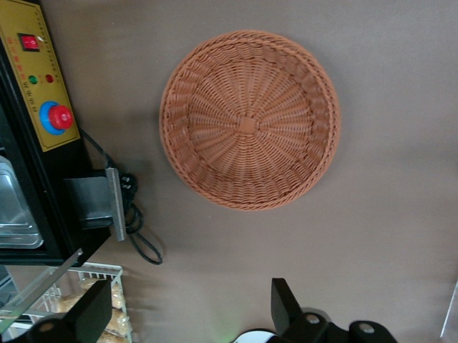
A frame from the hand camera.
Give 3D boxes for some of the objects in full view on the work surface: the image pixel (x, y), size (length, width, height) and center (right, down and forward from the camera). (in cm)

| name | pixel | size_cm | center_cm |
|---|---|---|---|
| round wicker basket | [250, 120] | [28.3, 28.2, 5.9] | [3.2, -7.8, 47.8] |

